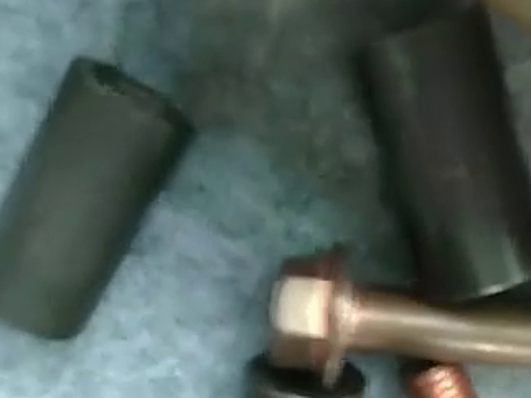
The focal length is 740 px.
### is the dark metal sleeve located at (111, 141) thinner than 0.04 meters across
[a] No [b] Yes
b

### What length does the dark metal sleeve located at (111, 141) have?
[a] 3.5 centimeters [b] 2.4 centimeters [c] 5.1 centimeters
a

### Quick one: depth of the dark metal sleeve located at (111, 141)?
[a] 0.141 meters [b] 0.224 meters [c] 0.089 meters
c

